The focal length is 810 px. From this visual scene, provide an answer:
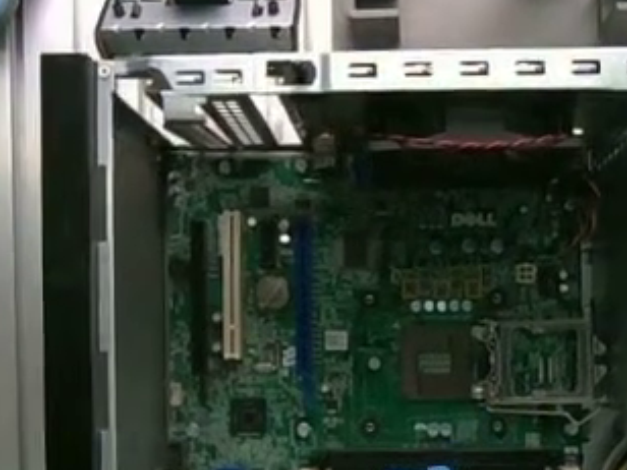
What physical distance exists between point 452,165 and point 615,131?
0.262 feet

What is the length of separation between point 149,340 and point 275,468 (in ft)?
0.342

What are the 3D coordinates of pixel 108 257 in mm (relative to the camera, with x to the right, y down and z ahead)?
(-82, 10, 334)

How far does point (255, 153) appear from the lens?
487 mm

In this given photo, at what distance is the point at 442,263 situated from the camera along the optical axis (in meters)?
0.469

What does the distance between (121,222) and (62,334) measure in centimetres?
6.0

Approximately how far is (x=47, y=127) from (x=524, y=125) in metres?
0.191

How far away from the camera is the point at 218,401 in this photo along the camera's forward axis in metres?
0.472

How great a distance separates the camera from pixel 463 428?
1.498 ft

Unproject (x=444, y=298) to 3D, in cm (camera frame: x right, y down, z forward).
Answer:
(7.7, 3.7, 46.5)

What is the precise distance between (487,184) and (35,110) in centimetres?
27.9

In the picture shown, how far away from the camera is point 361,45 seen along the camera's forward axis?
493 mm

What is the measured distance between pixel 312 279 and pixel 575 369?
162mm

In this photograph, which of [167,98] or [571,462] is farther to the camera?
[571,462]

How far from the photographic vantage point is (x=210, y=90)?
1.090 ft

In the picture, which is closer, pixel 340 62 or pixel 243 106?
pixel 340 62

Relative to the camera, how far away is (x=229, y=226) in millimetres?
470

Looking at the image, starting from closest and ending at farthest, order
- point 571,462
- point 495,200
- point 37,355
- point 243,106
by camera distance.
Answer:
1. point 243,106
2. point 571,462
3. point 495,200
4. point 37,355

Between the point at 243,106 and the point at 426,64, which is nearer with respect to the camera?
the point at 426,64

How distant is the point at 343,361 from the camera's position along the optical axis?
46.8cm

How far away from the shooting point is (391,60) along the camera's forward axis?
12.88 inches

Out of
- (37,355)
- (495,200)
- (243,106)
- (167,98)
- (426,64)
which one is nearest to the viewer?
(426,64)

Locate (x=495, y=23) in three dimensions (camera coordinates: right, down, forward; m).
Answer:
(0.109, -0.125, 0.492)
